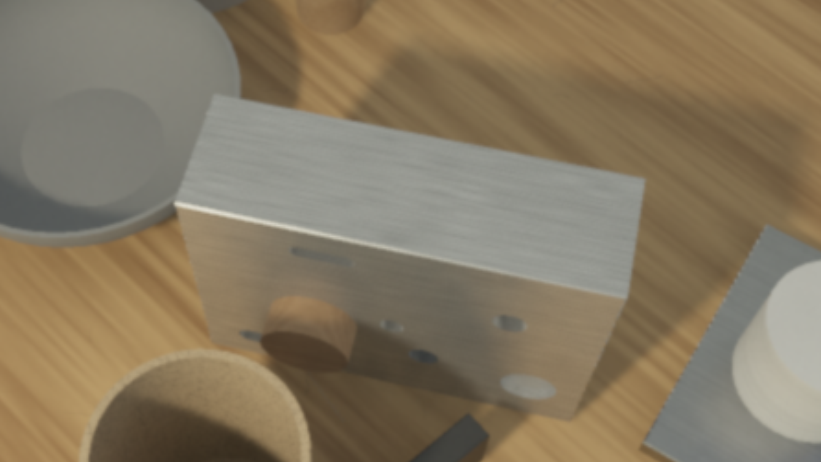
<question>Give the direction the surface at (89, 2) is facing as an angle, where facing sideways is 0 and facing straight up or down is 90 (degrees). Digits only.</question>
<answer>32</answer>
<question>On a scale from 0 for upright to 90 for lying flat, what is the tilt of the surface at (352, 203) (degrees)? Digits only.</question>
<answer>90</answer>
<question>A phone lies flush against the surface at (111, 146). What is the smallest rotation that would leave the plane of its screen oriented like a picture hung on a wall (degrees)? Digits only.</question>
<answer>90</answer>
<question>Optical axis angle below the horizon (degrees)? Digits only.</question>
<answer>60</answer>
